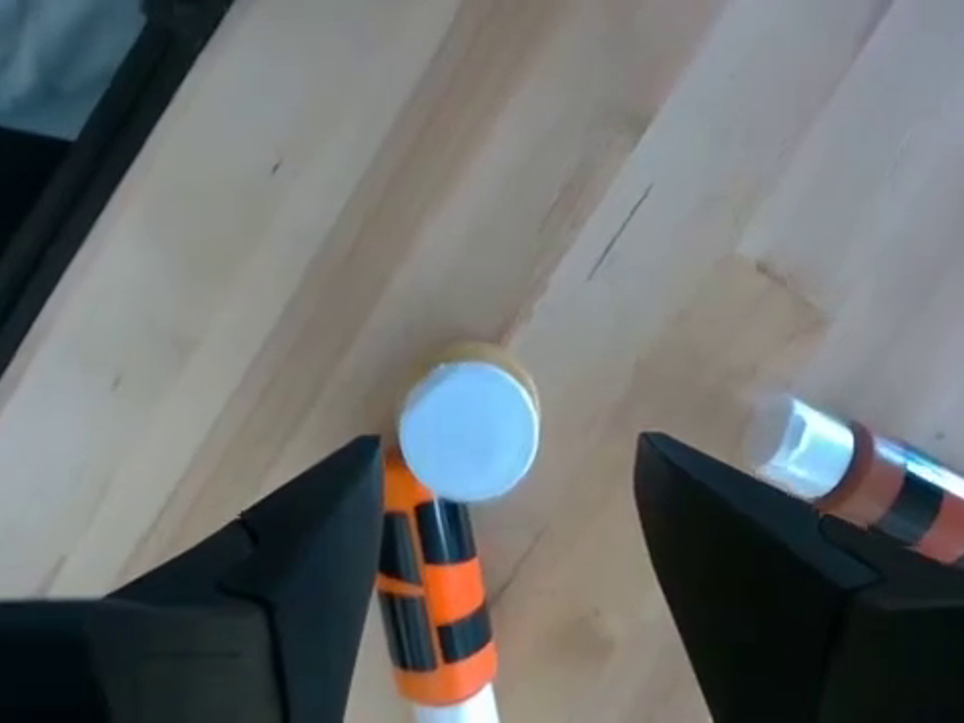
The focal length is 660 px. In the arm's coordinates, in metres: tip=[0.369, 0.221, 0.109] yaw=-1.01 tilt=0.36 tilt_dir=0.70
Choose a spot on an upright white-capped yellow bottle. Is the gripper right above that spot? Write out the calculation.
Upright white-capped yellow bottle: pixel (466, 426)
Spot straight below the gripper: (522, 453)
Error right in the image ≈ -0.011 m
Error up in the image ≈ 0.006 m
Image right, in the arm's axes = (cos(yaw), sin(yaw)) = (cos(-1.01), sin(-1.01)) = (0.532, -0.847)
Image up, in the arm's axes = (-sin(yaw), cos(yaw)) = (0.847, 0.532)
Move = error right × image right + error up × image up = -0.011 × (0.532, -0.847) + 0.006 × (0.847, 0.532) = (-0.001, 0.013) m
New position = tip + move = (0.369, 0.221) + (-0.001, 0.013) = (0.368, 0.234) m
Length of the move = √((-0.001)² + 0.013²) = 0.013 m
Lined up (within 0.02 m)? 0.013 < 0.02, so yes
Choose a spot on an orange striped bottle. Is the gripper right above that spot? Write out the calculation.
Orange striped bottle: pixel (432, 605)
Spot straight below the gripper: (522, 453)
Error right in the image ≈ -0.024 m
Error up in the image ≈ -0.055 m
Image right, in the arm's axes = (cos(yaw), sin(yaw)) = (cos(-1.01), sin(-1.01)) = (0.532, -0.847)
Image up, in the arm's axes = (-sin(yaw), cos(yaw)) = (0.847, 0.532)
Move = error right × image right + error up × image up = -0.024 × (0.532, -0.847) + (-0.055) × (0.847, 0.532) = (-0.059, -0.009) m
New position = tip + move = (0.369, 0.221) + (-0.059, -0.009) = (0.310, 0.212) m
Length of the move = √((-0.059)² + (-0.009)²) = 0.060 m
Lined up (within 0.02 m)? 0.060 ≥ 0.02, so no
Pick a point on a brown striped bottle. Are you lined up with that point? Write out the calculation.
Brown striped bottle: pixel (896, 495)
Spot straight below the gripper: (522, 453)
Error right in the image ≈ 0.115 m
Error up in the image ≈ -0.022 m
Image right, in the arm's axes = (cos(yaw), sin(yaw)) = (cos(-1.01), sin(-1.01)) = (0.532, -0.847)
Image up, in the arm's axes = (-sin(yaw), cos(yaw)) = (0.847, 0.532)
Move = error right × image right + error up × image up = 0.115 × (0.532, -0.847) + (-0.022) × (0.847, 0.532) = (0.043, -0.109) m
New position = tip + move = (0.369, 0.221) + (0.043, -0.109) = (0.412, 0.112) m
Length of the move = √(0.043² + (-0.109)²) = 0.117 m
Lined up (within 0.02 m)? 0.117 ≥ 0.02, so no
